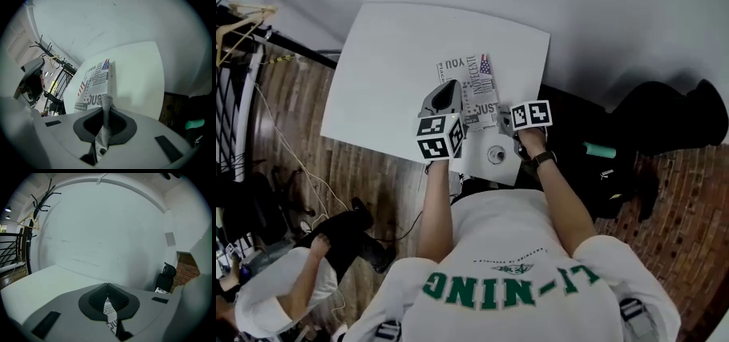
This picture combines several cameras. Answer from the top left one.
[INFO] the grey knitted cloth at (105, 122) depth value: 89 mm
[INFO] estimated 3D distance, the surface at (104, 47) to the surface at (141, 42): 286 mm
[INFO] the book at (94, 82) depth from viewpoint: 192 mm
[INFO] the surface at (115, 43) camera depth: 300 mm
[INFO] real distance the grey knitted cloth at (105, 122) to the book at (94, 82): 141 mm
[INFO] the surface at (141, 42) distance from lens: 205 mm
